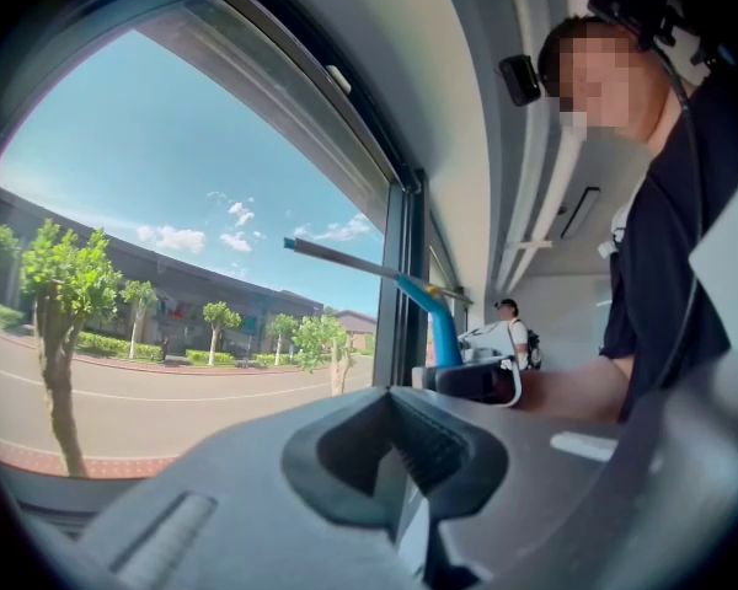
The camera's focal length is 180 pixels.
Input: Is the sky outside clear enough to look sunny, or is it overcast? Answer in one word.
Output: Sunny
Input: If I'm looking through this camera, how far away is the squeegee at <437, 325>? Round it.
Output: About 21 centimetres.
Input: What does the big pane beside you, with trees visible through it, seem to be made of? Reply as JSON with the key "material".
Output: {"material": "glass"}
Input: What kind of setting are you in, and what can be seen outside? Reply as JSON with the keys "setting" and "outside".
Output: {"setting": "indoor room beside a large window", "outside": "a paved road with trees and a low building"}
